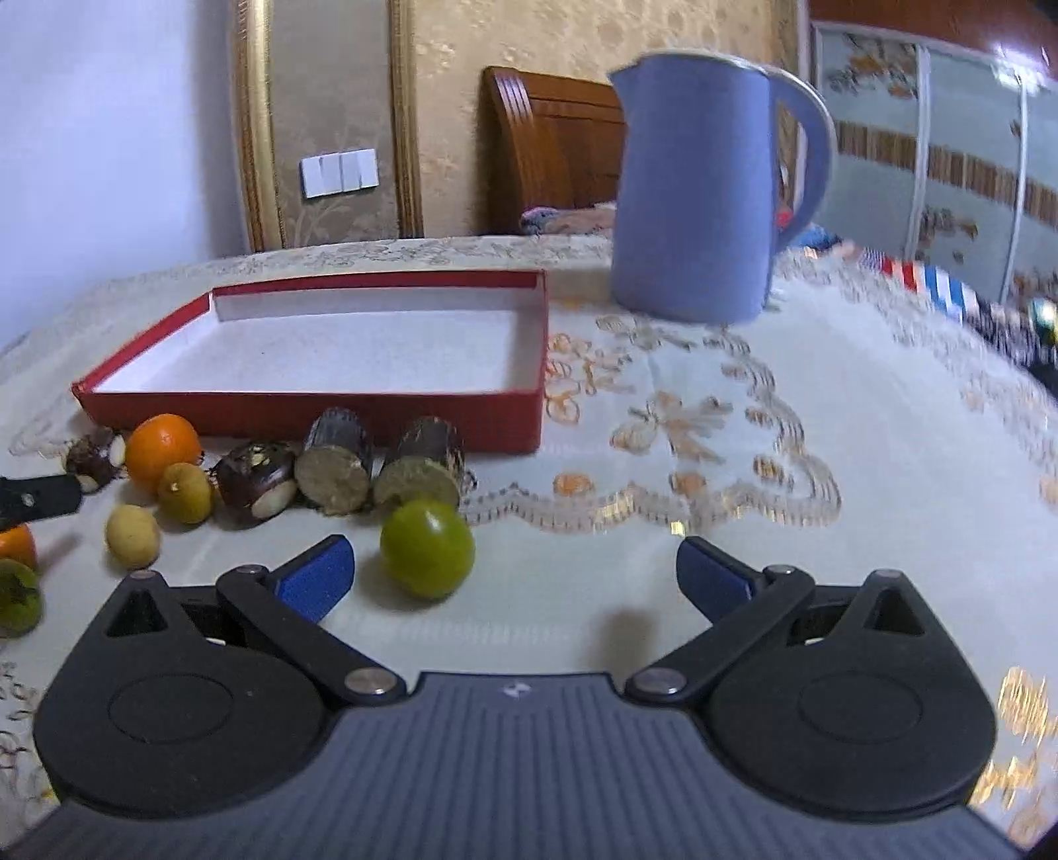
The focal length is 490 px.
Operator: Which would take more copies to span the length of a table: the green fruit at x=428, y=544 or the tall pale-blue plastic kettle?
Robot: the green fruit
Operator: Suppose a toss meant for the tall pale-blue plastic kettle hit the green fruit at x=428, y=544 instead. Did it go wide to the right or left of the target, as seen by the camera?
Robot: left
Operator: Would it be a mistake to say the tall pale-blue plastic kettle is bigger than the green fruit at x=428, y=544?
Robot: no
Operator: If the tall pale-blue plastic kettle were pushed directly away from the green fruit at x=428, y=544, would it move to the right or left in the image?
Robot: right
